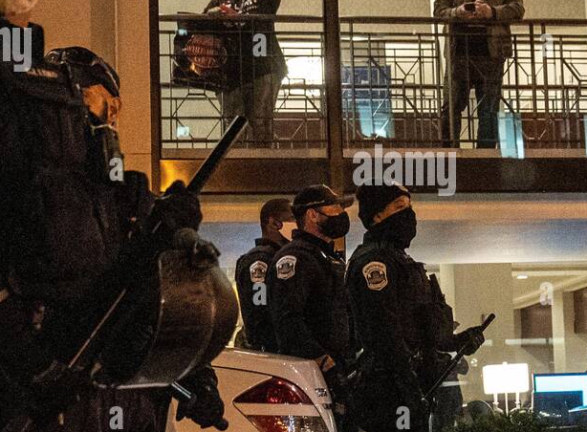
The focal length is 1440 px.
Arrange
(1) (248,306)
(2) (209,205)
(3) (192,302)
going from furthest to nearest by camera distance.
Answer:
(2) (209,205) → (1) (248,306) → (3) (192,302)

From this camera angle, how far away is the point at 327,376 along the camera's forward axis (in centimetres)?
600

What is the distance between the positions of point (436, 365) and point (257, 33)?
194 inches

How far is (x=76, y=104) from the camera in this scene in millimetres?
2745

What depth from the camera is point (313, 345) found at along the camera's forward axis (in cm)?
598

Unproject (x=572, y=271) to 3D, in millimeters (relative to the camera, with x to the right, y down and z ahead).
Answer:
(2419, 487, 12343)

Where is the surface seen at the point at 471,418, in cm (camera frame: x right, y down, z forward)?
(86, 98, 690)

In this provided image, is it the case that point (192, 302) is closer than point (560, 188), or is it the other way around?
point (192, 302)

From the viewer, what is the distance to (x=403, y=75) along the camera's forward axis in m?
12.2

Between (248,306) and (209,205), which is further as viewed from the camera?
(209,205)

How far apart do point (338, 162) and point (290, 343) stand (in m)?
4.22

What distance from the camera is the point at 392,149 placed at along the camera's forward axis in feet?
34.7

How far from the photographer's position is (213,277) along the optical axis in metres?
2.51

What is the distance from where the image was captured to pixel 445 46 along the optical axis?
11432 mm

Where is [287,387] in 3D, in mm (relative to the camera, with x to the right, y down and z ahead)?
(-18, 520, 4366)

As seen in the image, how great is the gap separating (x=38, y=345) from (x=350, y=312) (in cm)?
393

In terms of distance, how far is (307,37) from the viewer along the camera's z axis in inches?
436

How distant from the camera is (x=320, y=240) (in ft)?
20.1

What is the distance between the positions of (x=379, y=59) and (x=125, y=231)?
9.38m

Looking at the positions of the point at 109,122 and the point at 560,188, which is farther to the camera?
the point at 560,188

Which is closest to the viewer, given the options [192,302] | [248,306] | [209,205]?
[192,302]

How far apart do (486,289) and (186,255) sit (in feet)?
33.5

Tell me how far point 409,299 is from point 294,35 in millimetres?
5248
